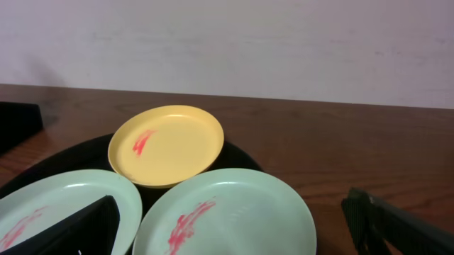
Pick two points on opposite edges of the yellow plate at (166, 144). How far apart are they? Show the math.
Physical size ≈ 17.8 cm
Edges: (114, 169), (217, 121)
Apparent size = sqrt((217 - 114)^2 + (169 - 121)^2) = 114 px
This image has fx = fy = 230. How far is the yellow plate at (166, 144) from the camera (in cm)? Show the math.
Depth = focal length * physical size / apparent size = 230 * 17.8 / 114 = 35.9 cm
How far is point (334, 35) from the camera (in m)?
0.52
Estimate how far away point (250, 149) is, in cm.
41.6
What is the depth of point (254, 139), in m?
0.44
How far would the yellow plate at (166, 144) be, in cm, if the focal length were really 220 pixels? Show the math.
Depth = focal length * physical size / apparent size = 220 * 17.8 / 114 = 34.4 cm
